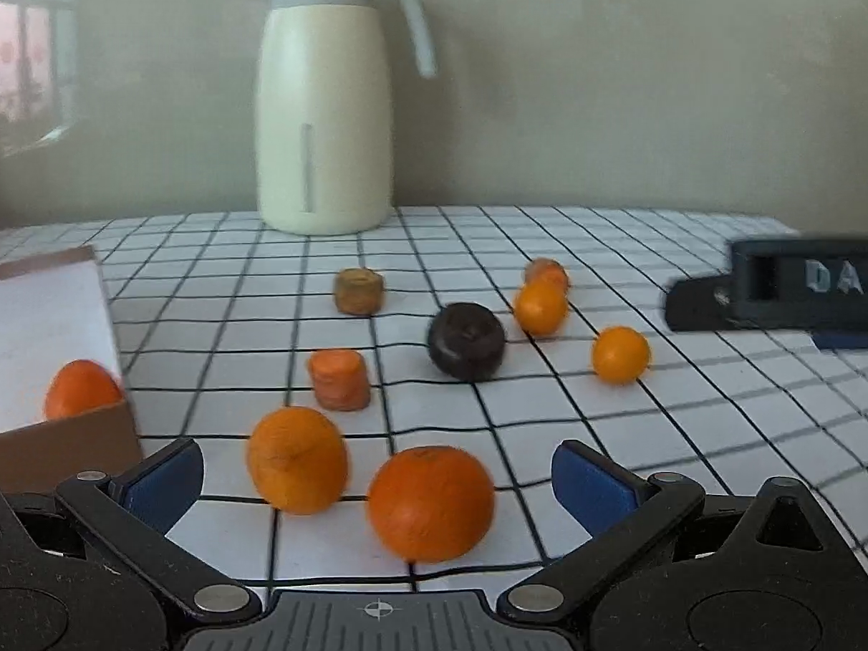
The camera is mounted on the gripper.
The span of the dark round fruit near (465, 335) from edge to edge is 41mm.
